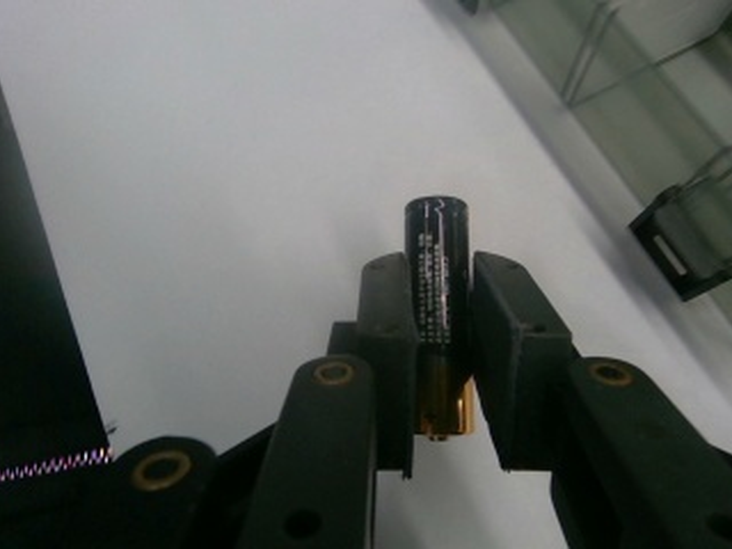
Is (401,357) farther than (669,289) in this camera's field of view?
No

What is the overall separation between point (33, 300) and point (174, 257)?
0.151 feet

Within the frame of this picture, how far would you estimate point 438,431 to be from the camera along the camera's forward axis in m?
0.096

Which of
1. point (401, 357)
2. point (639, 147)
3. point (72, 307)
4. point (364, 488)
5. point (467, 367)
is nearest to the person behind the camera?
point (364, 488)

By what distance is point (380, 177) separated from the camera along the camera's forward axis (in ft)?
0.526

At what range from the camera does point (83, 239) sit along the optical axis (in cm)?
16.3

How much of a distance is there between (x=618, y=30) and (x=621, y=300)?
7.3 centimetres

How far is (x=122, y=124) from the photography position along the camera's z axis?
17.5 cm

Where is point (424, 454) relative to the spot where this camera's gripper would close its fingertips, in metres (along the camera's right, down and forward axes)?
(0.001, 0.042, 0.023)

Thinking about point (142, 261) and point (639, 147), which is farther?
point (142, 261)

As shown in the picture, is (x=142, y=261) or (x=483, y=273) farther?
(x=142, y=261)

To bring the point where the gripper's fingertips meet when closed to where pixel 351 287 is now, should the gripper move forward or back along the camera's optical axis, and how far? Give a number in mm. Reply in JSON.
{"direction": "forward", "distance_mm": 39}

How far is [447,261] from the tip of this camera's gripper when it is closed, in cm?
1.5

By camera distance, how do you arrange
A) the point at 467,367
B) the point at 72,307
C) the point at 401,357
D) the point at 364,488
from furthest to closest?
the point at 72,307 > the point at 467,367 > the point at 401,357 > the point at 364,488

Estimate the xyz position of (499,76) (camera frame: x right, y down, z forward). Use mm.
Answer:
(46, -68, 167)

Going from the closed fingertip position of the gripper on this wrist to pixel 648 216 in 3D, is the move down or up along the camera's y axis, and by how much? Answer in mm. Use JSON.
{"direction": "up", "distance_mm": 22}

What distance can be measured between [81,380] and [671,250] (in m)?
0.170

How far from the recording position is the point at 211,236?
0.160m

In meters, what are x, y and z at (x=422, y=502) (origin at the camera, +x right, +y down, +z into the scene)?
(0.015, 0.060, 0.131)

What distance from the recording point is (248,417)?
0.142 meters

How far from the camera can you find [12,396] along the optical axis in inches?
5.96

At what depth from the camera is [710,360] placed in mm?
134

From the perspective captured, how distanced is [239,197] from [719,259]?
136 millimetres

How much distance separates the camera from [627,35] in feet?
0.387

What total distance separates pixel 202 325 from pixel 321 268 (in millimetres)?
39

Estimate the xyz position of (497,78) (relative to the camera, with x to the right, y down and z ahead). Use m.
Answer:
(0.045, -0.067, 0.167)

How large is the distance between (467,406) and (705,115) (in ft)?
0.431
